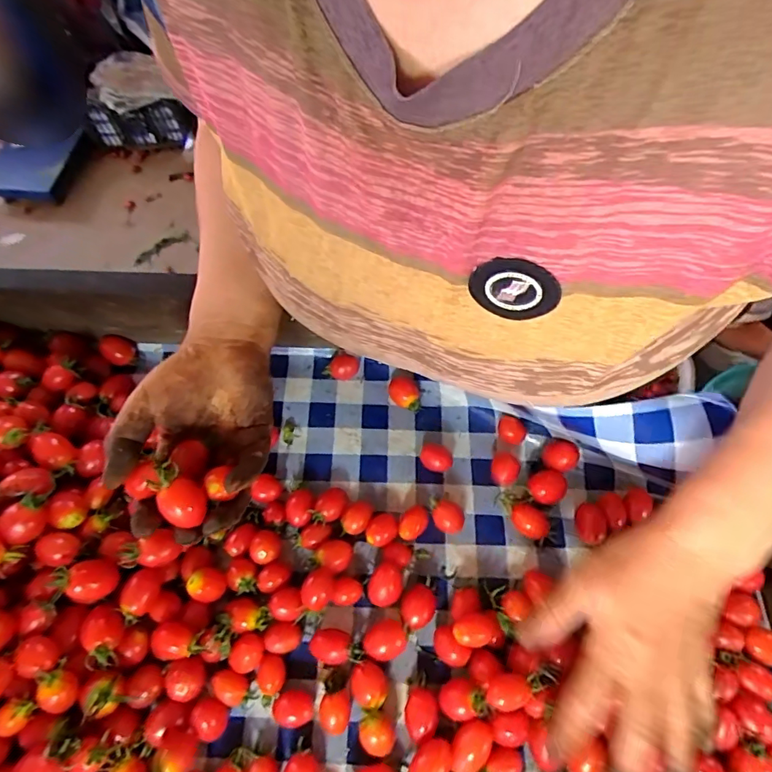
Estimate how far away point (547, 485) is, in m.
0.397
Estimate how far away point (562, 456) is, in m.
0.403
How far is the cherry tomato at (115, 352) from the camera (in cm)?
45.7
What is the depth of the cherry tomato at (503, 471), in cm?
41.6
